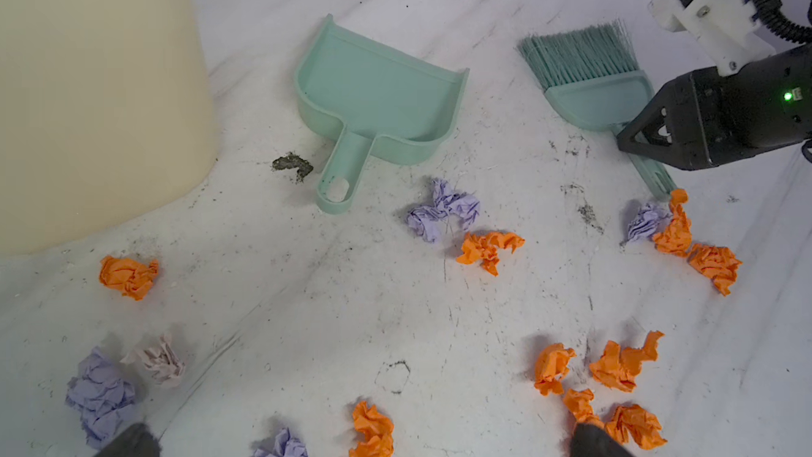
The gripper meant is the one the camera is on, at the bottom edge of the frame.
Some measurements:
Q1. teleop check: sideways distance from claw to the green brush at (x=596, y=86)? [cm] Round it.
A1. 24 centimetres right.

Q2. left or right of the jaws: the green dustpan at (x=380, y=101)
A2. Right.

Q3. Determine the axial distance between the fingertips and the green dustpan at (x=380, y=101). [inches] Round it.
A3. Approx. 12 inches.

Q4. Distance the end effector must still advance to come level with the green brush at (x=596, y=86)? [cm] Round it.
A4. Approx. 37 centimetres.

